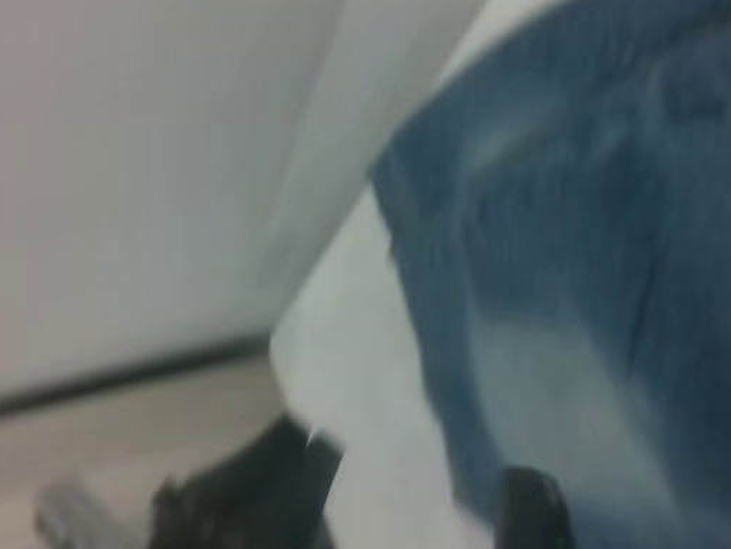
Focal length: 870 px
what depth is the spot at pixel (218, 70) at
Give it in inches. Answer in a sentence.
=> Looking through the camera, the spot at pixel (218, 70) is about 19.3 inches away.
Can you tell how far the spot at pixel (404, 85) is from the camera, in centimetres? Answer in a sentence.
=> Measured from the camera, the spot at pixel (404, 85) is 56.9 centimetres away.
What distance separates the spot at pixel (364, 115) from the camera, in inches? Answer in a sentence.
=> The spot at pixel (364, 115) lies at roughly 23.5 inches from the camera.
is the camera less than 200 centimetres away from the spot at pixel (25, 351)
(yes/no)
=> yes
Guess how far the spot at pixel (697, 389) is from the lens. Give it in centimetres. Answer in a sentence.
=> Measured from the camera, the spot at pixel (697, 389) is 30.9 centimetres away.
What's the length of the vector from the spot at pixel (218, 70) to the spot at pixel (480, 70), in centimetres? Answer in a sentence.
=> A straight line from the spot at pixel (218, 70) to the spot at pixel (480, 70) would be 15.4 centimetres long.
